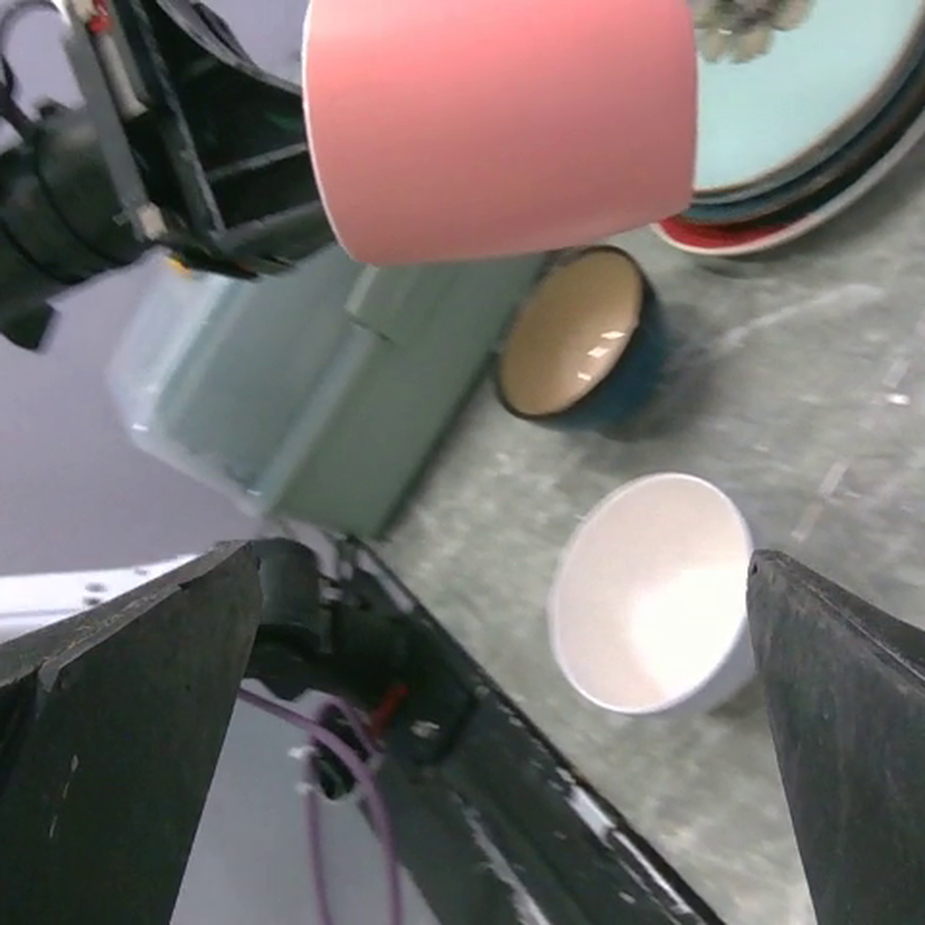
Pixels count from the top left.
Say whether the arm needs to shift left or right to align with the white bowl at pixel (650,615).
Right

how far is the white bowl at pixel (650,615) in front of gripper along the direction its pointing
0.138 metres

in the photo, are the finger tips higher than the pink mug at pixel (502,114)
No

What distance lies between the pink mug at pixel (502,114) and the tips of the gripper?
0.126 metres

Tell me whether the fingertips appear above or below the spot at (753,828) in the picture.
Above

